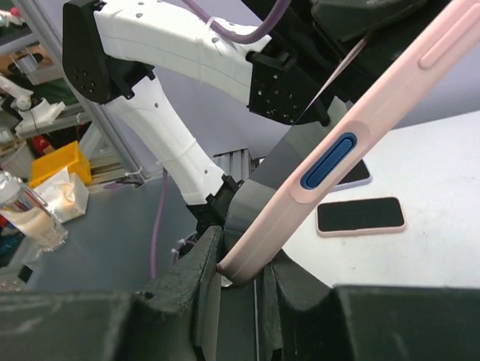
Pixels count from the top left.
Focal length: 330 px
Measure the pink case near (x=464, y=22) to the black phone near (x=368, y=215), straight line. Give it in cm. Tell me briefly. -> Close to 53 centimetres.
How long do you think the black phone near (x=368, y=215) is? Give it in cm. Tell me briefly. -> Somewhere around 15 centimetres.
